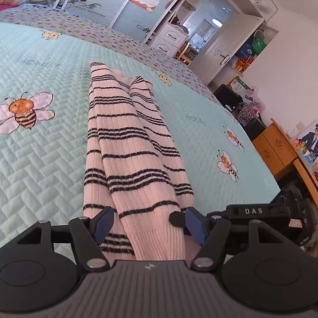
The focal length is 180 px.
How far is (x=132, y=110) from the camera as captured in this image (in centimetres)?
33.8

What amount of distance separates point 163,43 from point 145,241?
252.8 cm

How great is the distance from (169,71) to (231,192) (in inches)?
35.15

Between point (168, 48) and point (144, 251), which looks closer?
point (144, 251)

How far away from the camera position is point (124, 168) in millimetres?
253

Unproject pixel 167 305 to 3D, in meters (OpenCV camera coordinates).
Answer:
(0.003, 0.043, 0.041)

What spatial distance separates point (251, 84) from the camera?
219.3 centimetres

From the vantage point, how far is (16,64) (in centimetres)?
29.8

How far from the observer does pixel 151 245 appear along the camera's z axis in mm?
190

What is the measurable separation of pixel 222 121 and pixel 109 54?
0.637 meters

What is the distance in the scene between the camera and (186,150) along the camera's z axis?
0.459 meters

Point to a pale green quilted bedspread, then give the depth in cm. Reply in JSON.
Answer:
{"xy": [18, 159], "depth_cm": 19.0}

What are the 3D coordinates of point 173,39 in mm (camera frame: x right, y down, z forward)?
(211, -1623, 2077)

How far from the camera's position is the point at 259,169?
77.3 cm

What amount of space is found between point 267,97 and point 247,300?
2.520m

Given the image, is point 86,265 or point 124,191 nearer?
point 86,265

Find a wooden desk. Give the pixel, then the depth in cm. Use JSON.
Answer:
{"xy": [282, 149], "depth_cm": 129.6}

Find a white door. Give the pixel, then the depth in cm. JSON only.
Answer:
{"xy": [223, 49], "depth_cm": 242.4}

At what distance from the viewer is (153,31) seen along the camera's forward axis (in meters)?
1.972

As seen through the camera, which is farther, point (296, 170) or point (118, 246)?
point (296, 170)
